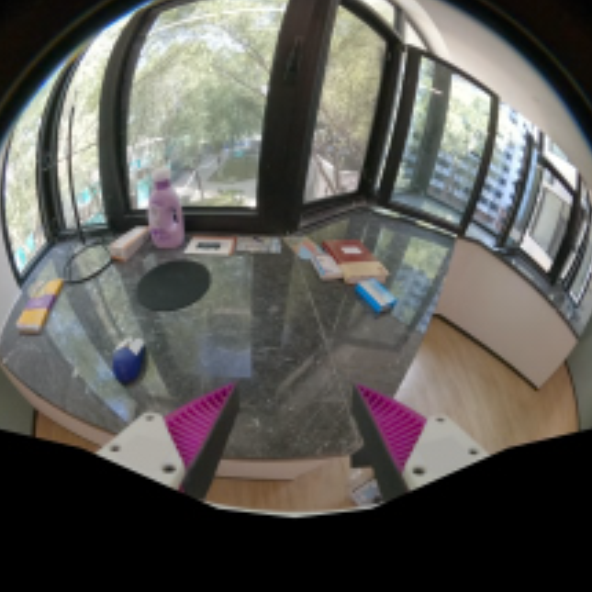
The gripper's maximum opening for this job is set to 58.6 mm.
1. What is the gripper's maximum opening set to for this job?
The gripper's maximum opening is set to 58.6 mm.
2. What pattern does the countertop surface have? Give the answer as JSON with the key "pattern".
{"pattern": "marble-like veining"}
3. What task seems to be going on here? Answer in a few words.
Handling items on a countertop
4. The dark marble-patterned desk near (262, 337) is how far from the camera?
Approximately 51.2 cm
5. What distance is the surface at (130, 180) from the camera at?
Approximately 67.0 cm
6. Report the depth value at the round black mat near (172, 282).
Approximately 60.1 cm
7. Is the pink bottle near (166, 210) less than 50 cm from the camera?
Nope
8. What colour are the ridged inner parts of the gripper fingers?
The ridged inner parts of the gripper fingers are magenta.
